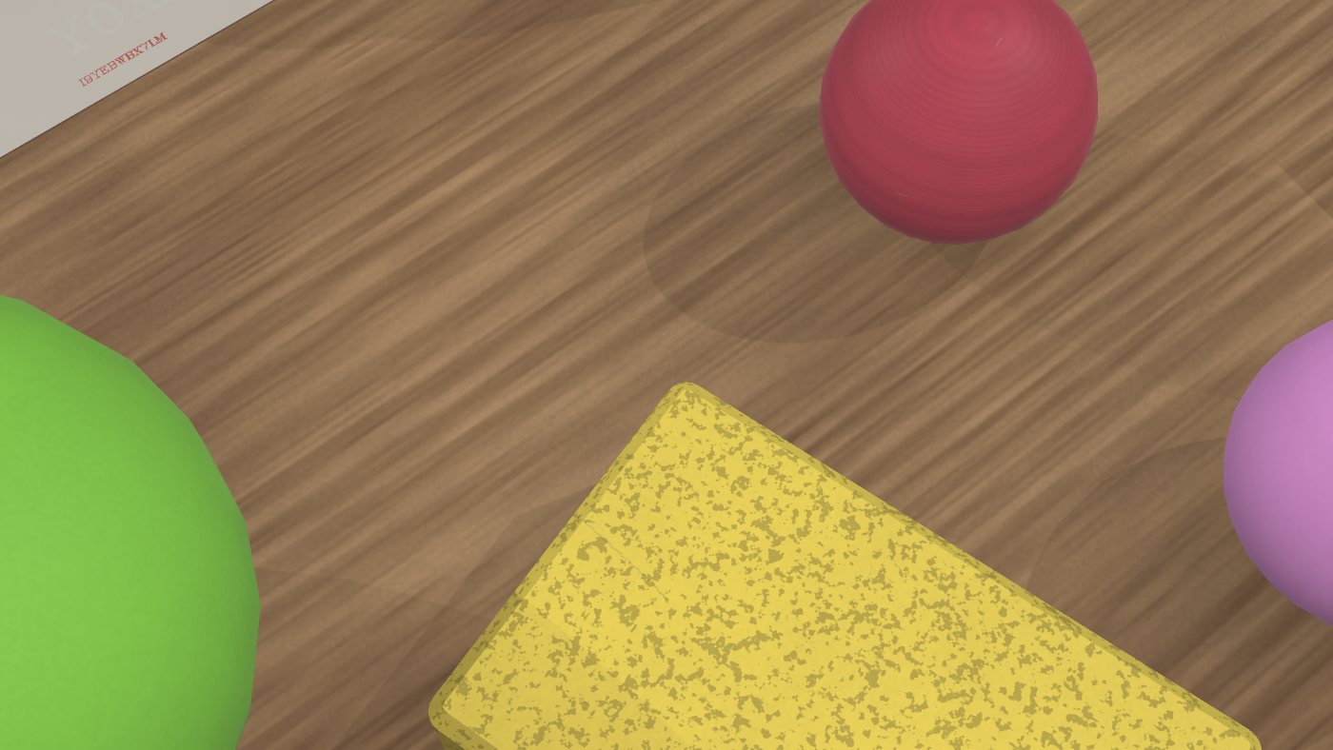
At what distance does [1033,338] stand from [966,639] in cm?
6.2

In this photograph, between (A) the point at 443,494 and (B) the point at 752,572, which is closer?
(B) the point at 752,572

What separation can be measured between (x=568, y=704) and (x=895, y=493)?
0.063m

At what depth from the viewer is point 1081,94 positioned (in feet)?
0.738

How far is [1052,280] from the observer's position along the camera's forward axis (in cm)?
24.9

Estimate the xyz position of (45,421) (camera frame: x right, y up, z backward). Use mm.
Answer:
(-63, -5, -166)

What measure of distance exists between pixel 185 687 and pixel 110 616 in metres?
0.013

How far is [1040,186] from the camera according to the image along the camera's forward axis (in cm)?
22.7

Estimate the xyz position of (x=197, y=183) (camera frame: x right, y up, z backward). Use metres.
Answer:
(-0.073, 0.030, -0.256)

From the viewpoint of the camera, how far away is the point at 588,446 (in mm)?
236

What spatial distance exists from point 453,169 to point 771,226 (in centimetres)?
5.1

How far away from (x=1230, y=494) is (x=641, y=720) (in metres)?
0.083

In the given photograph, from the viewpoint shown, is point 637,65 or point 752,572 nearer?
point 752,572

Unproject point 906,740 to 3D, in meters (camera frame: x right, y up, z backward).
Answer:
(0.028, -0.043, -0.193)

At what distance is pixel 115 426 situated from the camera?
0.173 meters

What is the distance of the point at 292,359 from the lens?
0.242m

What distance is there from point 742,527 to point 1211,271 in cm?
9.3

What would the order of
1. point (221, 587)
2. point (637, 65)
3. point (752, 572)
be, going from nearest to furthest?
point (221, 587), point (752, 572), point (637, 65)

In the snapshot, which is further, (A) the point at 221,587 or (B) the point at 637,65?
(B) the point at 637,65

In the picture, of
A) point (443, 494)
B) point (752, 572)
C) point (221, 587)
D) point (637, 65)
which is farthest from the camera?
point (637, 65)

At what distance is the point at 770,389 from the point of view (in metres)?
0.241

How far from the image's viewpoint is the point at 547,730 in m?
0.193

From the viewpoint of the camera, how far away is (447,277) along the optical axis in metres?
0.249
